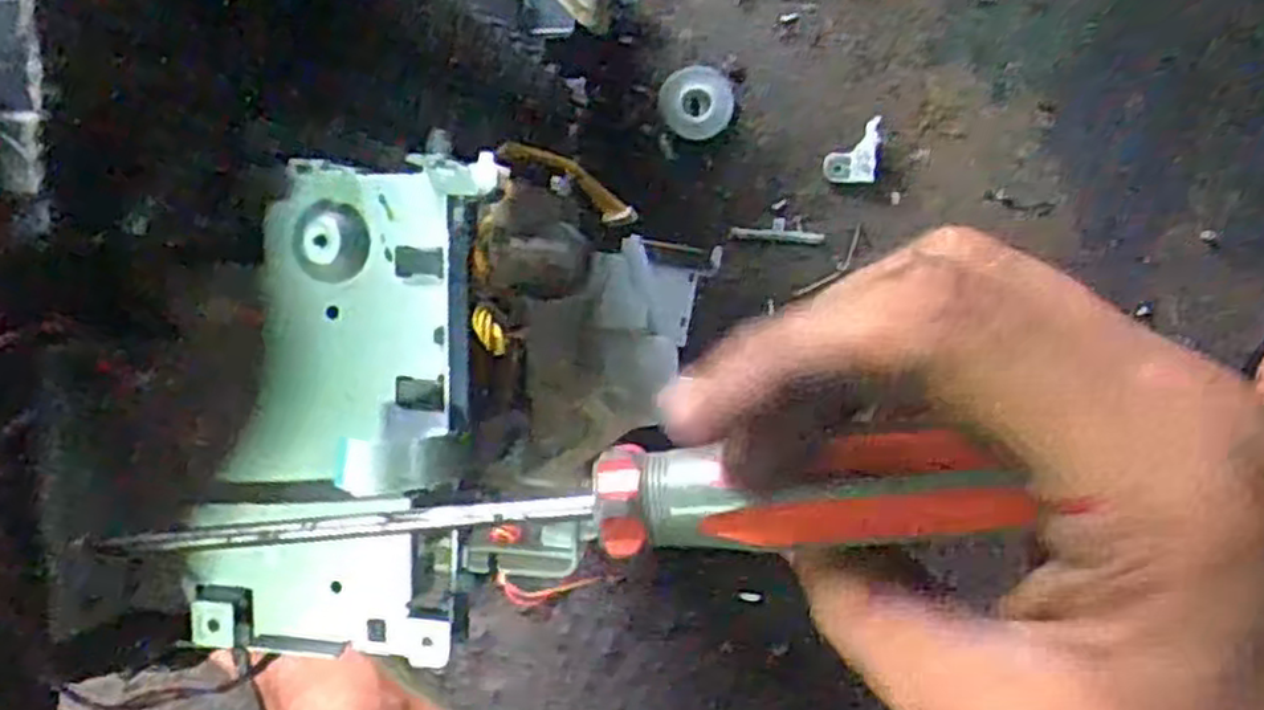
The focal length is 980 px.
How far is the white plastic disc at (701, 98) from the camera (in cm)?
58.2
